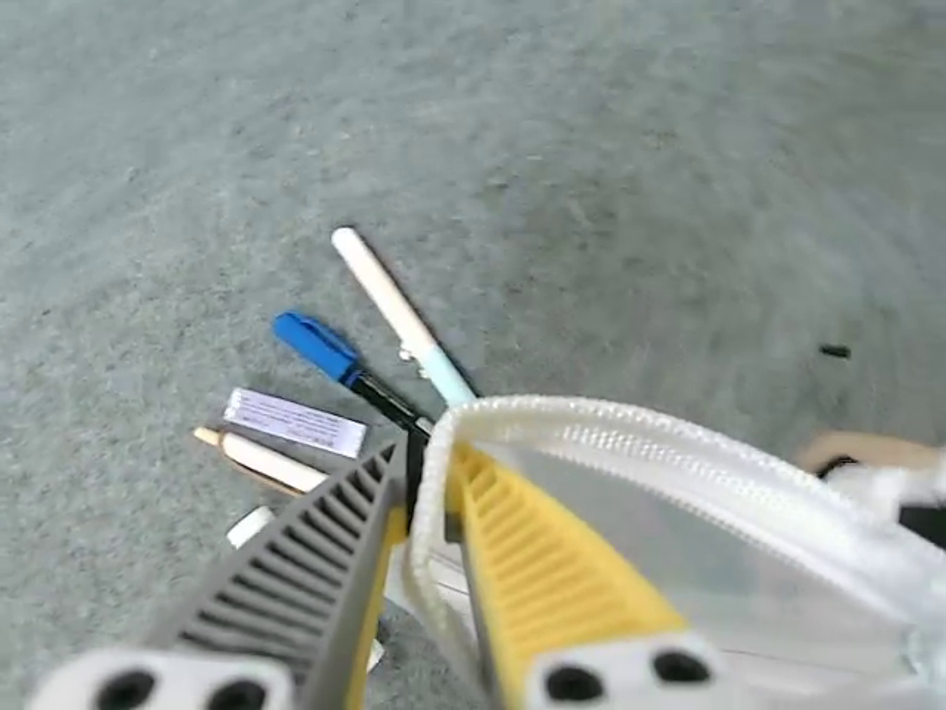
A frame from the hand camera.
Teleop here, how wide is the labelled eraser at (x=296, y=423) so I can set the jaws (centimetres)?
Maybe 1.5 centimetres.
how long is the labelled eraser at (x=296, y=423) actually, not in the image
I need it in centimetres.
It's 5.8 centimetres long.
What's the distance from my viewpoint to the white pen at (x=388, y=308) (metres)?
0.293 metres.
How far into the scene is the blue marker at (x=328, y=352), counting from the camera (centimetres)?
The blue marker at (x=328, y=352) sits about 28.3 centimetres away.
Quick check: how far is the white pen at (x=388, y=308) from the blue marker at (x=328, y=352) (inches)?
About 1.3 inches.
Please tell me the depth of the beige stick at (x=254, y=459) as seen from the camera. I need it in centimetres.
It's roughly 27.9 centimetres from the lens.
